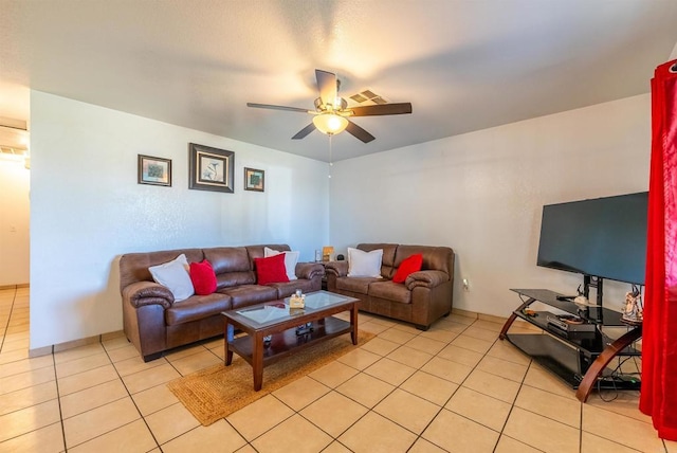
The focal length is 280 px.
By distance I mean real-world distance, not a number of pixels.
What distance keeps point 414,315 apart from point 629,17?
3.01 meters

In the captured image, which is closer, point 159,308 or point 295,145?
point 159,308

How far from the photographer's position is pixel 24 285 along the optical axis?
529 cm

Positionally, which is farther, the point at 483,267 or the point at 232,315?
the point at 483,267

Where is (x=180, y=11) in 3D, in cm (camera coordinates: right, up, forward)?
(-94, 129, 167)

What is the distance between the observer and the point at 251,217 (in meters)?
4.42

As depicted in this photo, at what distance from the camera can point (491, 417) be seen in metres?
1.84

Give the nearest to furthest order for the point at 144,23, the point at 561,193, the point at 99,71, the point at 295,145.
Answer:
the point at 144,23
the point at 99,71
the point at 561,193
the point at 295,145

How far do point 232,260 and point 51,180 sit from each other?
1966 millimetres

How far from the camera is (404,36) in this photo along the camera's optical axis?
1.88 m

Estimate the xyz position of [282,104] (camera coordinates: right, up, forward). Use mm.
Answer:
(-585, 1288, 2947)

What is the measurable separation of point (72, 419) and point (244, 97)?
283 centimetres

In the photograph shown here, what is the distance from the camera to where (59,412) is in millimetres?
1867

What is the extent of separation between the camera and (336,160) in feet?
18.0

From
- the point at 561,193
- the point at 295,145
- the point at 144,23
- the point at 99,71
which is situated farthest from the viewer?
the point at 295,145

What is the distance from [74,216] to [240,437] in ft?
9.31

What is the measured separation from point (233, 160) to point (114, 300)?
89.7 inches

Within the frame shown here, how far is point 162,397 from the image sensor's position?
203cm

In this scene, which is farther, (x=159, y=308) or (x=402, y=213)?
(x=402, y=213)

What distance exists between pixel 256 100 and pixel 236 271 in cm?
221

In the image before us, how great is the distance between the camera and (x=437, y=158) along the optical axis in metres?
4.16

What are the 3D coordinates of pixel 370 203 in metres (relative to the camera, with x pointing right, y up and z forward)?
(0.58, 0.41, 5.01)

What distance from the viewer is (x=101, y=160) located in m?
3.05
